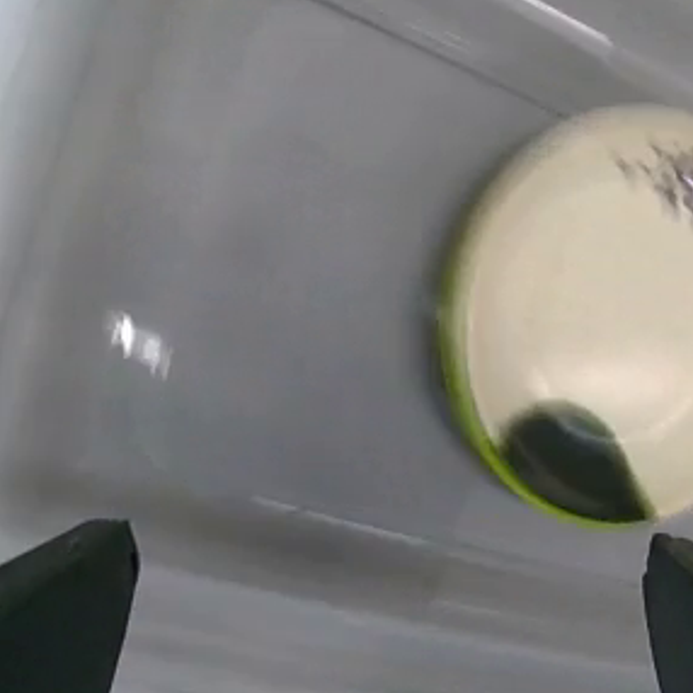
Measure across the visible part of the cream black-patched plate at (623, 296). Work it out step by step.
True span ≈ 16.1 cm
Edge pixels: (623, 107), (623, 522)
Apparent span = 522 - 107 = 415 px
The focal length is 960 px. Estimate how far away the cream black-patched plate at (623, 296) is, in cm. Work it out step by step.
Distance = focal length · true span / apparent span = 960 · 16.1 / 415 = 37.2 cm
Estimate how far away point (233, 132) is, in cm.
34.2
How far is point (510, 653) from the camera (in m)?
0.415
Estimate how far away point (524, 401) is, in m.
0.353
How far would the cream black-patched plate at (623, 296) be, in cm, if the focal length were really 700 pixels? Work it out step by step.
Distance = focal length · true span / apparent span = 700 · 16.1 / 415 = 27.2 cm
